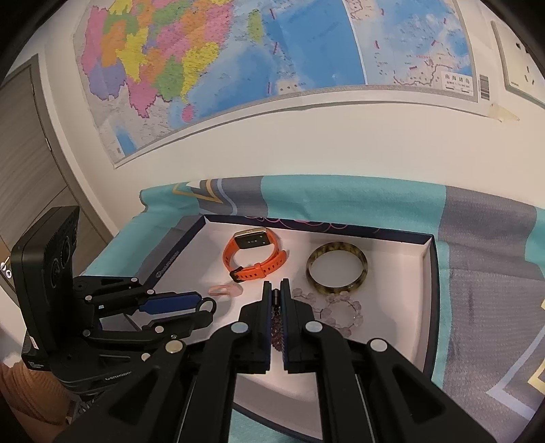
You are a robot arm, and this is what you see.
Between the spot at (x=335, y=166) and the spot at (x=444, y=321), which is further from where the shot was taken?
Answer: spot at (x=335, y=166)
So how far away from us is the spot at (x=212, y=126) in this picture? (Unit: millimetres) Number only.
Answer: 293
Depth estimate for the spot at (x=363, y=108), please. (Unit: millimetres) Number only.
Answer: 185
Is the spot at (x=394, y=136) nearer than 400 mm to the camera or not? Yes or no?
Answer: Yes
How far off is the spot at (x=391, y=317) from whoever took this picture? (Unit: millimetres) Number only.
Answer: 147
distance from camera to the spot at (x=362, y=320)? (Unit: millimetres) Number only.
Answer: 148
